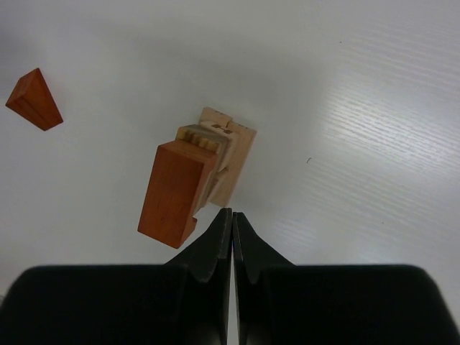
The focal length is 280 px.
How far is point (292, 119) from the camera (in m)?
0.240
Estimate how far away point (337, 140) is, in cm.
23.5
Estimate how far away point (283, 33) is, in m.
0.226
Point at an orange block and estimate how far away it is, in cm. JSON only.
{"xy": [182, 164], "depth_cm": 16.2}
